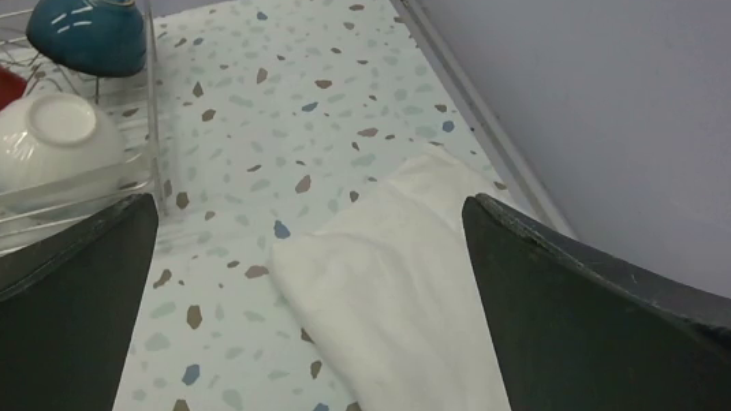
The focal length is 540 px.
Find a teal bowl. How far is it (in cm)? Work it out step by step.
Pixel: (89, 27)
Endpoints: (26, 27), (144, 27)
Size in pixels = 144 − 26 = 118 px
Real size ≈ 11.2 cm
Distance = focal length × real size ÷ size in pixels = 540 × 11.2 ÷ 118 = 51.3 cm
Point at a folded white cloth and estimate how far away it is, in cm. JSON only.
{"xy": [410, 298], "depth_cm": 40.2}
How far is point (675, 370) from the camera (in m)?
0.061
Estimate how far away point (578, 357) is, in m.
0.084
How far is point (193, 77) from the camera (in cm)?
62.9
